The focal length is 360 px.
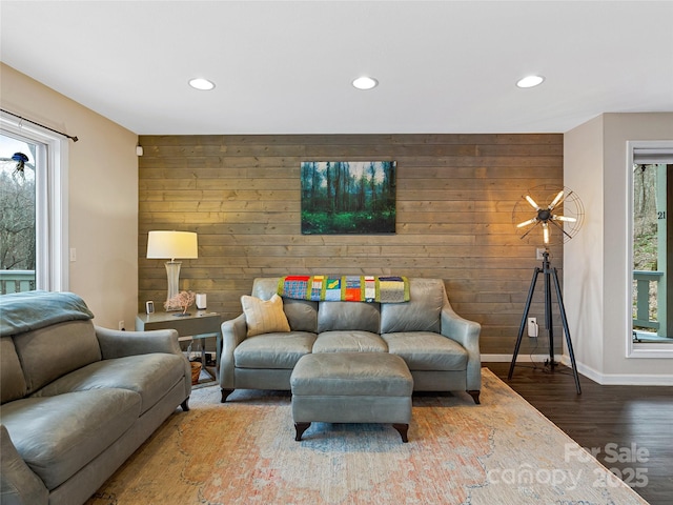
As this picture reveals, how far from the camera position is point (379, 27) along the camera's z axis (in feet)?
6.69

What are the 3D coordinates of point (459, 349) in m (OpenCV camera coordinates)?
(0.98, 0.78, 2.92)

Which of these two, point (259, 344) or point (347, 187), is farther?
point (347, 187)

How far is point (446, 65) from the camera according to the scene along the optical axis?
246cm

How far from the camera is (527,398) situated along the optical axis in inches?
119

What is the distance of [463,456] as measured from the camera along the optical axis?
217cm

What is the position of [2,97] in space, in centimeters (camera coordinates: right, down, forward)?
(-223, -104, 243)

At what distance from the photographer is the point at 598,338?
3412 millimetres

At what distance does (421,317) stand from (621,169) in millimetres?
2273

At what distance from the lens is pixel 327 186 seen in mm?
3914

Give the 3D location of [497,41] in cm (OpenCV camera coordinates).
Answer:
(96, -125, 216)

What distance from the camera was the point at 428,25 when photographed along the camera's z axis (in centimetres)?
201

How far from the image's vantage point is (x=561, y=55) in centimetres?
232

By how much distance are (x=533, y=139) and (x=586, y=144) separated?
497mm

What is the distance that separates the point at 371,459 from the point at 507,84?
2.78 metres

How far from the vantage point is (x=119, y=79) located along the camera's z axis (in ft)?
8.73

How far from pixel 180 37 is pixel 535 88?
2.55 metres

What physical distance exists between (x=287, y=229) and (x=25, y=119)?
2.28 m

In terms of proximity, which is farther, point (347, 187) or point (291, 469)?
point (347, 187)

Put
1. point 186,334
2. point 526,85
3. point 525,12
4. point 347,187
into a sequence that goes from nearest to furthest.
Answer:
point 525,12 → point 526,85 → point 186,334 → point 347,187

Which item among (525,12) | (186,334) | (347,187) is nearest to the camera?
(525,12)

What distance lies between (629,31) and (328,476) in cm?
300

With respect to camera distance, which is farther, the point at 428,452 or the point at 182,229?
the point at 182,229
